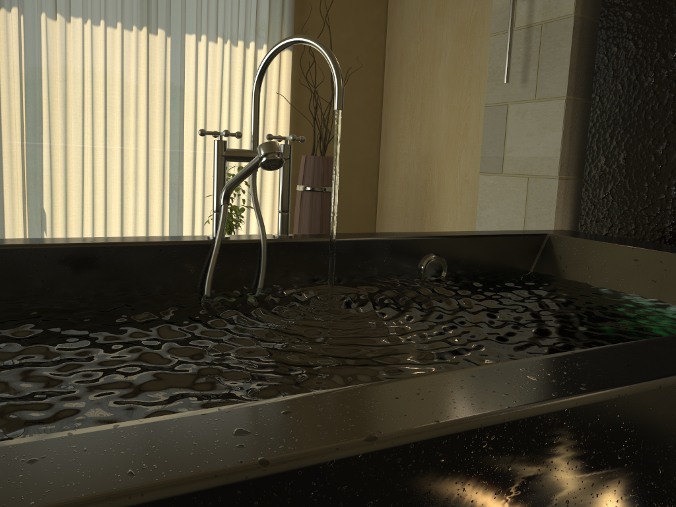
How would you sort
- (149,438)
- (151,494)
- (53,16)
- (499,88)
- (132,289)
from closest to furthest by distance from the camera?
(151,494)
(149,438)
(132,289)
(499,88)
(53,16)

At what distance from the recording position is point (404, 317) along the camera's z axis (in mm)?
1170

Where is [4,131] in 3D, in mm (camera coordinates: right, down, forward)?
(-1691, -575, 2967)

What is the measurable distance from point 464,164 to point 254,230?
1348 millimetres

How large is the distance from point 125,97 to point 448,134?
183 centimetres

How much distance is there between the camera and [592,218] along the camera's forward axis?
2205 mm

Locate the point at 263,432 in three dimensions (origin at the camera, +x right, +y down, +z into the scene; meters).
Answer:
(-0.05, 0.13, 0.40)

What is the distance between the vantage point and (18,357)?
2.79 feet

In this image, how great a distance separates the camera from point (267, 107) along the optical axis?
360cm

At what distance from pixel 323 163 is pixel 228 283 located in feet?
5.74

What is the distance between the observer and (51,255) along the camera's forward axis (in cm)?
117

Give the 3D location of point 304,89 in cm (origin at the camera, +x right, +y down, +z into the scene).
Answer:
(-21, -99, 375)

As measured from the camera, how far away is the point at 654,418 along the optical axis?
0.54 metres

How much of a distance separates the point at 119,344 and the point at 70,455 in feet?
1.96

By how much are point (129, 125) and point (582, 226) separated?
239 centimetres

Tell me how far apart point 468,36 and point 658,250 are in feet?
6.84

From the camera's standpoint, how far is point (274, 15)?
139 inches

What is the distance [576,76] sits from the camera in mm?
2286

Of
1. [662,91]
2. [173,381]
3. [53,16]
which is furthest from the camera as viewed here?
[53,16]

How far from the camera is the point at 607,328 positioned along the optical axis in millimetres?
1154

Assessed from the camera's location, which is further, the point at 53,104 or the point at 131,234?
the point at 131,234

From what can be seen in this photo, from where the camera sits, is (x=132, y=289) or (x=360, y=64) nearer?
(x=132, y=289)
